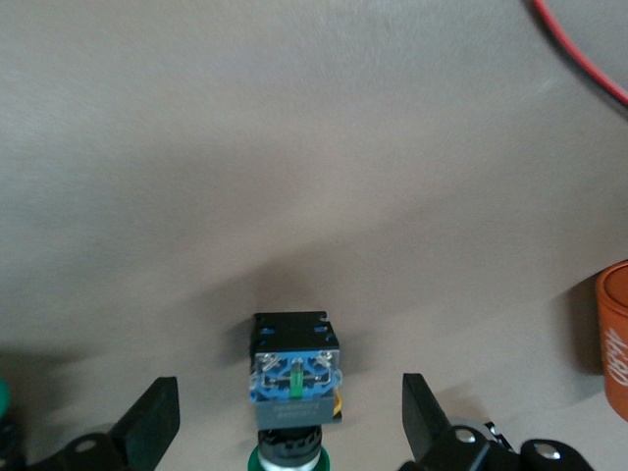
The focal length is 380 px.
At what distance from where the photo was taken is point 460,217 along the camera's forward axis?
167mm

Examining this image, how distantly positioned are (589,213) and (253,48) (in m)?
0.17

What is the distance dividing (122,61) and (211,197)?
53mm

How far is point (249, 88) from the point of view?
13.4 centimetres

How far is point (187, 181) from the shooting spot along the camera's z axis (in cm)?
14.2

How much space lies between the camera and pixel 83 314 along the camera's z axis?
6.04 inches

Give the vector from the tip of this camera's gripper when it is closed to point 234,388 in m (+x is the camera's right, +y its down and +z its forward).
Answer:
(-0.029, 0.008, 0.016)

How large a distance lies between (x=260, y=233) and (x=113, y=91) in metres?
0.07

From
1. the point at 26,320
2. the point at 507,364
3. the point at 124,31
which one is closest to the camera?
the point at 124,31

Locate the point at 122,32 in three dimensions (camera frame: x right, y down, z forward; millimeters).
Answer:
(-63, -67, 121)

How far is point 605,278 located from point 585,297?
15 mm

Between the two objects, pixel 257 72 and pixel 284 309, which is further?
pixel 284 309

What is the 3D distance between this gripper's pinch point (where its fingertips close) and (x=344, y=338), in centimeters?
3.3

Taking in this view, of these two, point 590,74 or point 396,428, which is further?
point 396,428

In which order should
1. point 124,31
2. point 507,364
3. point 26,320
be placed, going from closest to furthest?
point 124,31
point 26,320
point 507,364

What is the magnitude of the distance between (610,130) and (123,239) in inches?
8.21

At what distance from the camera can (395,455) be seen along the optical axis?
0.21m

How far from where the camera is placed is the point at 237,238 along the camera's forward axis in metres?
0.15

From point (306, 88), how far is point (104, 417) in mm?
169

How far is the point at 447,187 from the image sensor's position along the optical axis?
161mm

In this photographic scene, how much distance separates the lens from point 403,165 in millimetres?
154

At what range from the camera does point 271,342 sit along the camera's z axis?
0.15 metres

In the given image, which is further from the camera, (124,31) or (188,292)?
(188,292)

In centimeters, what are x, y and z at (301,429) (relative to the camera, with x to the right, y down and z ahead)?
(-0.7, 8.2, 16.4)

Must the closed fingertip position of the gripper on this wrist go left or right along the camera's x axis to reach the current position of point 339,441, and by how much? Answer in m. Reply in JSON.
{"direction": "right", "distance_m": 0.022}

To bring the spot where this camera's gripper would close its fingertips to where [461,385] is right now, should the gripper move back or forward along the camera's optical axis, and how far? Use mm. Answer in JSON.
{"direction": "forward", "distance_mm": 40}

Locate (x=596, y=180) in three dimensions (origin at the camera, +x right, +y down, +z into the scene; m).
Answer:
(0.127, -0.027, 0.172)
